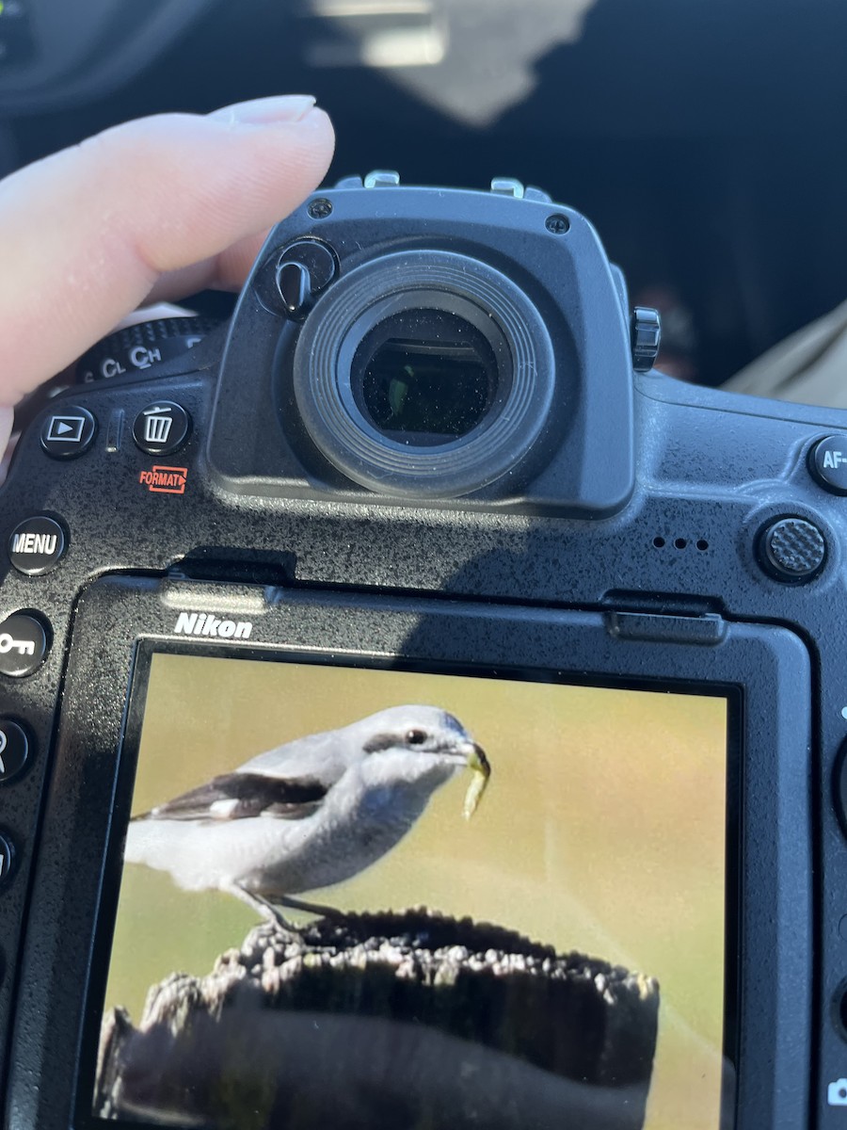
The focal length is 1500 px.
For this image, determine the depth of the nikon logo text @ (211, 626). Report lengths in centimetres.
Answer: Approximately 20.0 cm.
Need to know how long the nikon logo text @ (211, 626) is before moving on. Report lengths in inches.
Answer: 0.4 in, roughly.
